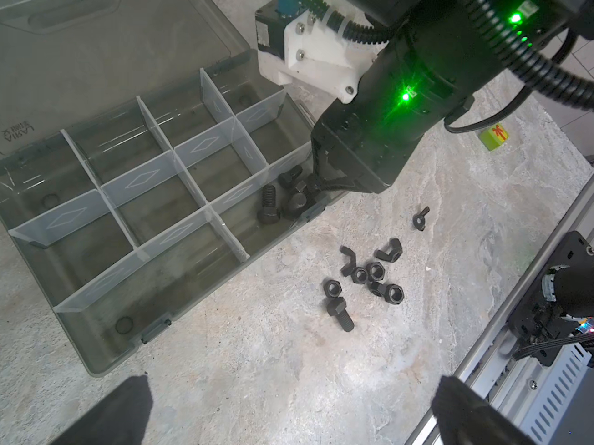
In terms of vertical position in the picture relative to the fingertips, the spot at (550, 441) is further down.
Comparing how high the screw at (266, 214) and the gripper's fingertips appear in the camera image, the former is higher.
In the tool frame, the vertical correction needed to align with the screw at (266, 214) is 68 millimetres down.
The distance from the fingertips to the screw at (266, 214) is 251 millimetres.
